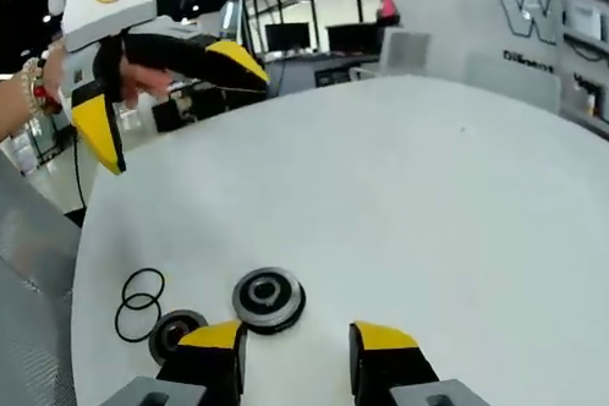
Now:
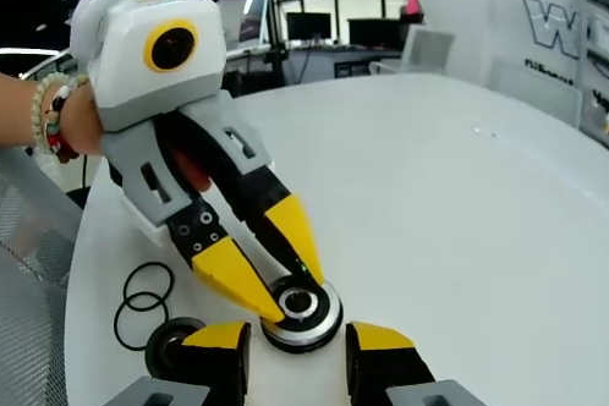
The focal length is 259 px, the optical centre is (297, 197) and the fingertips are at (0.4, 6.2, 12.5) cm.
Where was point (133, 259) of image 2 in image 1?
[129, 266]
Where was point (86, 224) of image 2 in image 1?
[84, 238]
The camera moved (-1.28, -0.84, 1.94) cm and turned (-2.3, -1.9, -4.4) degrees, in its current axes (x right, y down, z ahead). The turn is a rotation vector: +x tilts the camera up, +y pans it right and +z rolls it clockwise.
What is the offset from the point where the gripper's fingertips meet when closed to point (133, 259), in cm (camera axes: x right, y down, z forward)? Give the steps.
In image 1: (129, 266)
Lens distortion: large, but it has little effect on this depth
Without the rotation = (129, 266) rotated by (2.3, 1.9, 4.4) degrees = (138, 241)
Parallax in y = 241 - 259 = -18 px
Pixels from centre = 241 - 197 = 44 px
Depth = (focal length * move down - pixels from centre * move ahead) / parallax = (259 * (-0.84) - 44 * 1.94) / (-18) = (-217.56 - 85.36) / (-18) = -302.92 / (-18) = 16.8 cm
Right of the camera ≈ -12.8 cm
Down from the camera ≈ 4.9 cm
From the fingertips = (right, down, depth) - fingertips = (-12.8, 4.9, 16.8) - (0.4, 6.2, 12.5) = (-13.2, -1.3, 4.3) cm
Between the fingers? no
